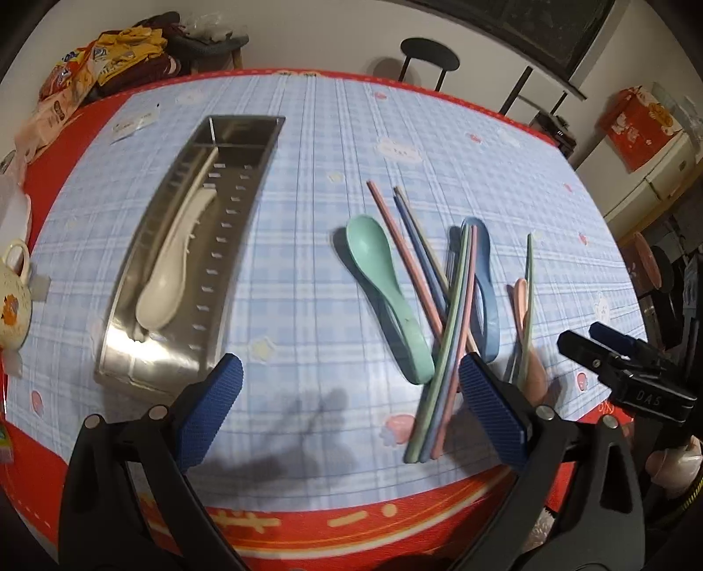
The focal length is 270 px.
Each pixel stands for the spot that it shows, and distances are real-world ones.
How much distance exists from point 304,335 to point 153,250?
0.491ft

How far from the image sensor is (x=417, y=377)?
0.627 feet

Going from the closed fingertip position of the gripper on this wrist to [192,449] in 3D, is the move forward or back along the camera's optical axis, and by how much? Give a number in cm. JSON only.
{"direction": "back", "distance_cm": 7.0}

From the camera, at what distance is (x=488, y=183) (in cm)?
33.6

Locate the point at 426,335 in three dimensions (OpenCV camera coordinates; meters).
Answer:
(0.062, 0.045, 0.217)

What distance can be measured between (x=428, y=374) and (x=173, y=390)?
0.193 metres

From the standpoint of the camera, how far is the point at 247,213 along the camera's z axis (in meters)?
0.186

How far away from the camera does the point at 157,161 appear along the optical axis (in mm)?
242

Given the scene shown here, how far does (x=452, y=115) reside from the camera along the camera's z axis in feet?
1.370

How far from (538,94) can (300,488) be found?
1.846 metres

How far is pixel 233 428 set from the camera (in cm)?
15.7

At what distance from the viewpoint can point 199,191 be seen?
22.0 cm

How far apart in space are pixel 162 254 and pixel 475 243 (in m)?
0.286

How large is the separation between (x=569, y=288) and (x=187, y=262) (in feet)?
1.476

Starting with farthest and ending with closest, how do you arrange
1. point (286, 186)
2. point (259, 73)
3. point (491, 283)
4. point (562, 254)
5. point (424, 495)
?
1. point (259, 73)
2. point (562, 254)
3. point (286, 186)
4. point (491, 283)
5. point (424, 495)

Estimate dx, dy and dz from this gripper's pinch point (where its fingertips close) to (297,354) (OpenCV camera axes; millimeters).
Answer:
(-39, 18, 60)

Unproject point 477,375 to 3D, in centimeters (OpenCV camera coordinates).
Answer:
(4.9, 3.7, 9.4)

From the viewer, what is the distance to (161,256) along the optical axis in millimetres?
180

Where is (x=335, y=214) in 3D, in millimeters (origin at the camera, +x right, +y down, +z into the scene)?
(-15, -64, 252)

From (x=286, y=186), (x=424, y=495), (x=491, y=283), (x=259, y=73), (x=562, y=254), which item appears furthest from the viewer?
(x=259, y=73)

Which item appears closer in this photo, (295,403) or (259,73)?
(295,403)

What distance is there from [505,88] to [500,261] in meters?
1.416

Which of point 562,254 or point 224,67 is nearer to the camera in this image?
point 562,254

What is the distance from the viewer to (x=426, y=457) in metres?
0.165

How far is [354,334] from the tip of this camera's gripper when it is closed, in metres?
0.075

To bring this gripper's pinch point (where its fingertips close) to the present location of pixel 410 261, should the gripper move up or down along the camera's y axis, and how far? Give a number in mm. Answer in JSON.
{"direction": "up", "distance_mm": 53}

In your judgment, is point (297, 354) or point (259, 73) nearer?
point (297, 354)
